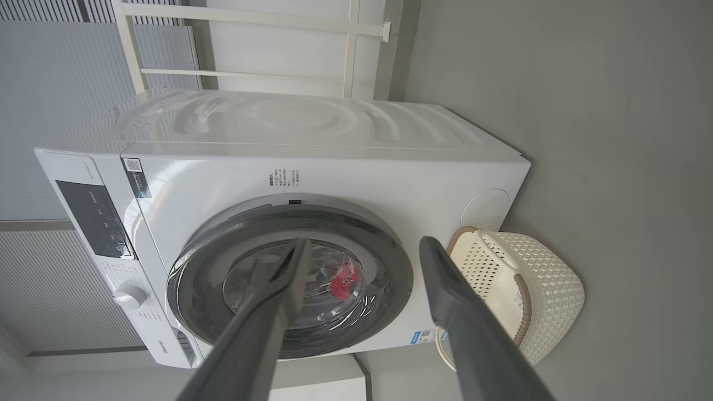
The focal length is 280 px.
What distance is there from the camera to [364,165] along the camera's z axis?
44.8 cm

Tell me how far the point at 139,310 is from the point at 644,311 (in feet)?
2.917

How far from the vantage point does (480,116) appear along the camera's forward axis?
690 millimetres

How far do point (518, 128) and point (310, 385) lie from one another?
6.207ft

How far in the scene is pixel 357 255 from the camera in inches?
22.04

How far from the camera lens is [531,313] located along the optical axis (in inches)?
14.99

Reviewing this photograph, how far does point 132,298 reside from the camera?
518mm

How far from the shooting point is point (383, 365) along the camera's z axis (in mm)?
1591

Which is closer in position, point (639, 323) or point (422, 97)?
point (639, 323)

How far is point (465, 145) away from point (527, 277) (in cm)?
27.8

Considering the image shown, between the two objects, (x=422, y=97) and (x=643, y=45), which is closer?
(x=643, y=45)

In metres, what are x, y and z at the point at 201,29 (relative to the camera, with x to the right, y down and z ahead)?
(-0.645, -0.812, 1.128)

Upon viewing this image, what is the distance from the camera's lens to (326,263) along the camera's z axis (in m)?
0.663

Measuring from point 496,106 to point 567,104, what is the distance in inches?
7.46

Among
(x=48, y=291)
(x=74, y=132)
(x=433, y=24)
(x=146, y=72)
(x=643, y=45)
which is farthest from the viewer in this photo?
(x=48, y=291)

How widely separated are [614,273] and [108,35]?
70.15 inches

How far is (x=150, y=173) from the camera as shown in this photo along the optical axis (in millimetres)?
399

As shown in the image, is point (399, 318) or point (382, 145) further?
point (399, 318)

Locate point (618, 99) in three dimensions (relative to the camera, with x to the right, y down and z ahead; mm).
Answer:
(387, -179, 379)

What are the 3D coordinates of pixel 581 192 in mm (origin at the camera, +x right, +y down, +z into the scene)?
(378, -48, 442)

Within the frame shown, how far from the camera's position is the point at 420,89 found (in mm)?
1028

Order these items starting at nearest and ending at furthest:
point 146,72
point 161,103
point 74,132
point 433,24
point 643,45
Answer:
1. point 643,45
2. point 74,132
3. point 161,103
4. point 433,24
5. point 146,72

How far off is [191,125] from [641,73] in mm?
707
